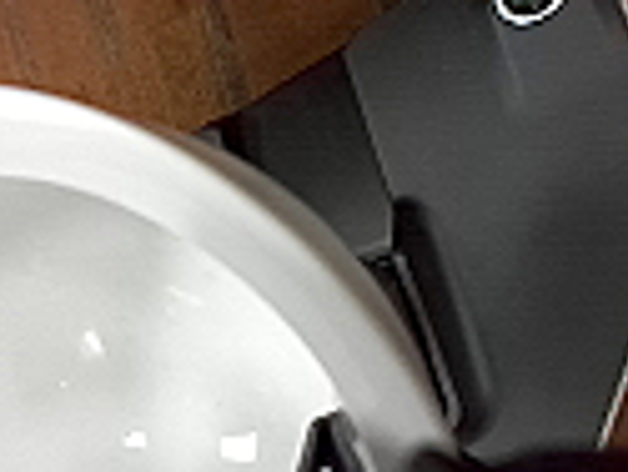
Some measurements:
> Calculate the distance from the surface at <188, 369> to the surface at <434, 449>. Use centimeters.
Best guess: 9.7 centimeters.
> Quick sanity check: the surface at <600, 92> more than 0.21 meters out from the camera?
yep
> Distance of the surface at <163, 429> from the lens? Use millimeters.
166 millimeters from the camera.
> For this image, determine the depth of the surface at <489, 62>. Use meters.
Roughly 0.402 meters from the viewpoint.
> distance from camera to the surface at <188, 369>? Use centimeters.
Looks like 16.7 centimeters.
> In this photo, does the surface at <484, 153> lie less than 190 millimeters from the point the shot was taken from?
nope
